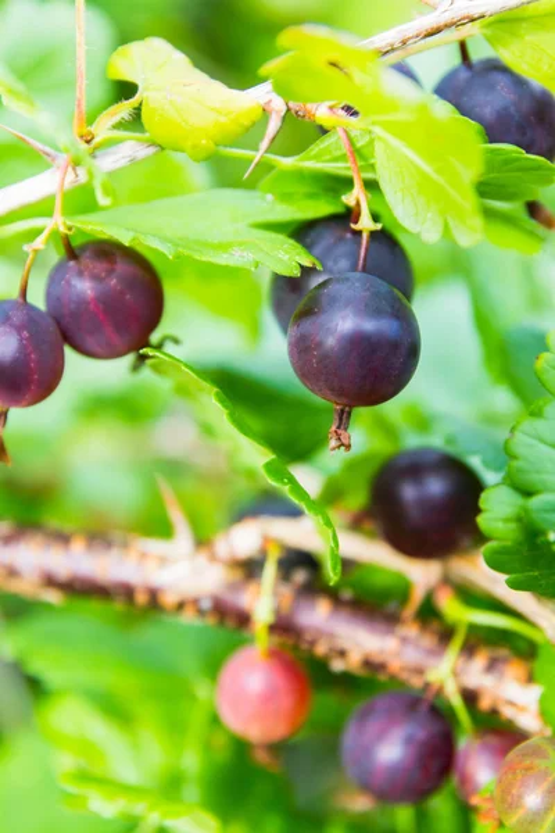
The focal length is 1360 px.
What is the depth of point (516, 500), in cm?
16.0
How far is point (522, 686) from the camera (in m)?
0.19
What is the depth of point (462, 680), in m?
0.19
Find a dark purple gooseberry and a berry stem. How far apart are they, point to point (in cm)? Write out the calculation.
Dark purple gooseberry: pixel (354, 345), depth ≈ 14.3 cm
Berry stem: pixel (47, 231), depth ≈ 14.9 cm
Offset in the image plane ≈ 3.6 cm
Depth offset = 14.9 - 14.3 = 0.6 cm
Total distance = √(offset in the image plane² + depth offset²) = √(3.6² + 0.6²) = 3.6 cm
